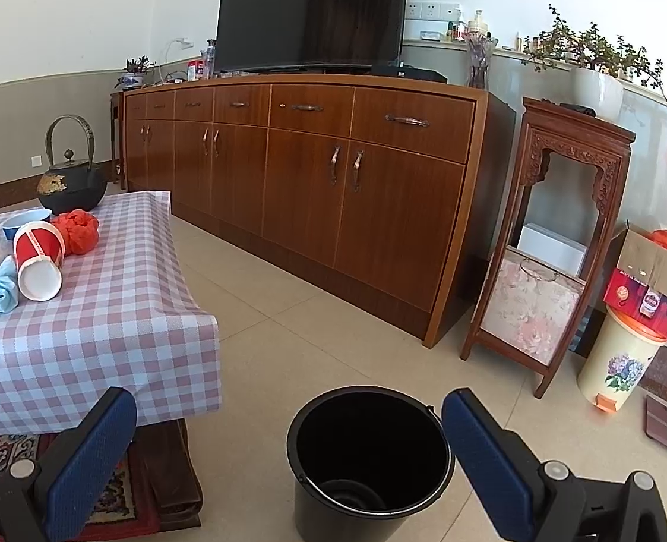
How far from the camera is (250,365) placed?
934mm

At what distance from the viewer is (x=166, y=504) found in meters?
0.417

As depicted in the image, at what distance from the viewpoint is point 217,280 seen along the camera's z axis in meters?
1.323

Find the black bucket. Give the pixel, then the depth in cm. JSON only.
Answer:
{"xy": [367, 469], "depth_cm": 61.4}

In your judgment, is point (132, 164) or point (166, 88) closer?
point (166, 88)

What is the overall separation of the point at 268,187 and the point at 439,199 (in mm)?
693

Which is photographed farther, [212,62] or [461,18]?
[212,62]

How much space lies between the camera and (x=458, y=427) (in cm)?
9.9

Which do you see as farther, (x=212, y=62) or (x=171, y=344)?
(x=212, y=62)

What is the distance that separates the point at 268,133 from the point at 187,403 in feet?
3.781

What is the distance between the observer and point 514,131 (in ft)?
3.705

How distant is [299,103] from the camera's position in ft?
3.837

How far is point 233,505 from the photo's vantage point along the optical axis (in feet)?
1.825

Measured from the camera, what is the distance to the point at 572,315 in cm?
84.1

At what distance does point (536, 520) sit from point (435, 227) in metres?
0.993

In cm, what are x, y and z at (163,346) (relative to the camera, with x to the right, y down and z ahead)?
(-15.9, 7.1, 31.3)

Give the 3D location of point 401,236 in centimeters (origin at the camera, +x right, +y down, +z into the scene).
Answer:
(20.4, -10.2, 107.9)

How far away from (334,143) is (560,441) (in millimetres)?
1119
